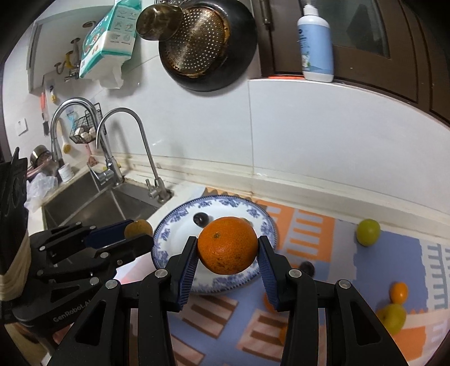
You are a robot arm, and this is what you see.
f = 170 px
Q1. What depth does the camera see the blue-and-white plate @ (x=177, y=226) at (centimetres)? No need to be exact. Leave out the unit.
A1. 32

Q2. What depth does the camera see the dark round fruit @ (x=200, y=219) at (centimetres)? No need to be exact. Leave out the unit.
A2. 31

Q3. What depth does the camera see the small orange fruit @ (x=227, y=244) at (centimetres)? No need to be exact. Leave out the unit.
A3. 10

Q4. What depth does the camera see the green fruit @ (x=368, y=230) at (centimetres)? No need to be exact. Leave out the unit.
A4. 21

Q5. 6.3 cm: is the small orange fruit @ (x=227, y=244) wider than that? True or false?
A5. False

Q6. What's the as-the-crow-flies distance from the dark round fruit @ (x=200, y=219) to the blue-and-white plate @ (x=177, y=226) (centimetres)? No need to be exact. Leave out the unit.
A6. 5

